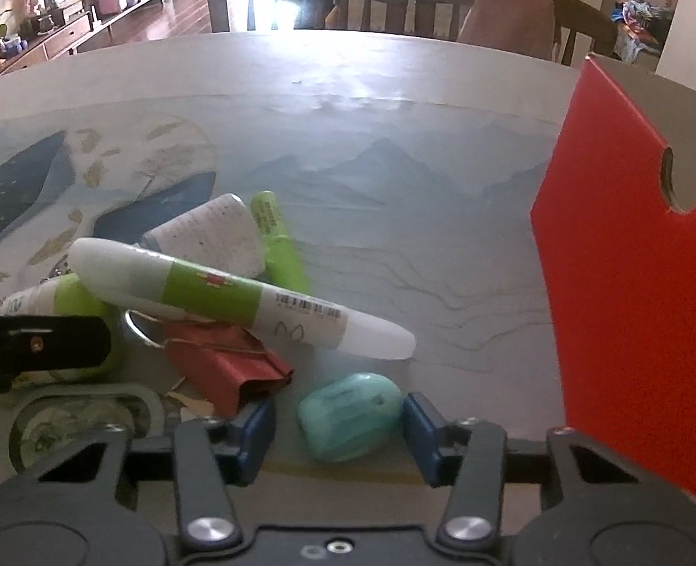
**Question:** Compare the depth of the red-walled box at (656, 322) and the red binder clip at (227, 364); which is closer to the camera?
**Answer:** red-walled box

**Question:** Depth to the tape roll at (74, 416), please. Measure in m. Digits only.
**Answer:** 0.142

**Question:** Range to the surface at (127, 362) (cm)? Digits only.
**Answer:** 16.8

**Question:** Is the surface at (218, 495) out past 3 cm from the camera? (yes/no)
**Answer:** Yes

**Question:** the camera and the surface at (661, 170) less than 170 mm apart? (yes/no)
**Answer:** Yes

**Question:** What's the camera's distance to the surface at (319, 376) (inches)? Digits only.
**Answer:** 7.0

